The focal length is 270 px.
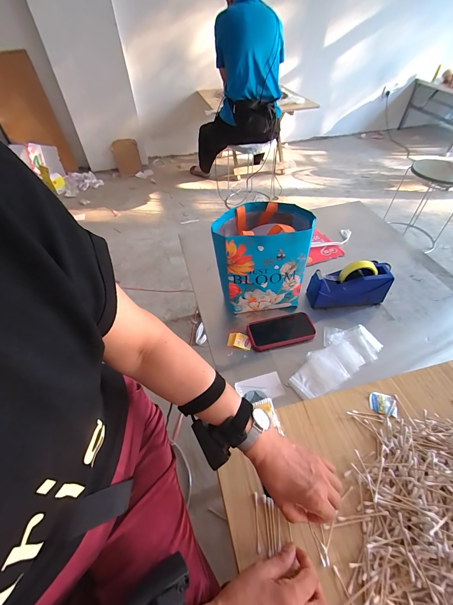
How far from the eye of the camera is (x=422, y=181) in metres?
2.266

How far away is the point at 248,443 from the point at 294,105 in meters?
2.516

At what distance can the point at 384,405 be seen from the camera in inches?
20.83

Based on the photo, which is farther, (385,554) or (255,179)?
(255,179)

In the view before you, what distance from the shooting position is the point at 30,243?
0.177m

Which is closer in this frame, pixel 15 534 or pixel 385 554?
pixel 15 534

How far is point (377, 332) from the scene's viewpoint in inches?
28.23

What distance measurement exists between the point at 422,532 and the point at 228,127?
1975 mm

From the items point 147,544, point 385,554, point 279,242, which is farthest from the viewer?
point 279,242

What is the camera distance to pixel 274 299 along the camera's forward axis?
732 millimetres

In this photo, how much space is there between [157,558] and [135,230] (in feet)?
6.241

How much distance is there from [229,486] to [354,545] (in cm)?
19.4

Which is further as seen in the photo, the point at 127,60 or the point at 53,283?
the point at 127,60

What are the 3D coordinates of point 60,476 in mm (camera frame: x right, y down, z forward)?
(-130, 137, 212)

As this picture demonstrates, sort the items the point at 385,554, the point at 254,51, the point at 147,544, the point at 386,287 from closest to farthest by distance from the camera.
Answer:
the point at 147,544 < the point at 385,554 < the point at 386,287 < the point at 254,51

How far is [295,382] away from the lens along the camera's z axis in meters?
0.609

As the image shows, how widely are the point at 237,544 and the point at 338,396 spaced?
30.2cm

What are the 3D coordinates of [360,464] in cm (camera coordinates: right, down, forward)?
(22.7, 27.3, 45.6)

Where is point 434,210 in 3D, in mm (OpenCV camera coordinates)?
(1681, -745, 2183)

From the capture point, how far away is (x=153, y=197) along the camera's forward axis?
87.43 inches

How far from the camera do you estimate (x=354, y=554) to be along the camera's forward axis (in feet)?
1.264

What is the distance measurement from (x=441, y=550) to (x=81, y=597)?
1.546 feet

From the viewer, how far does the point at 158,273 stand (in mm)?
1604
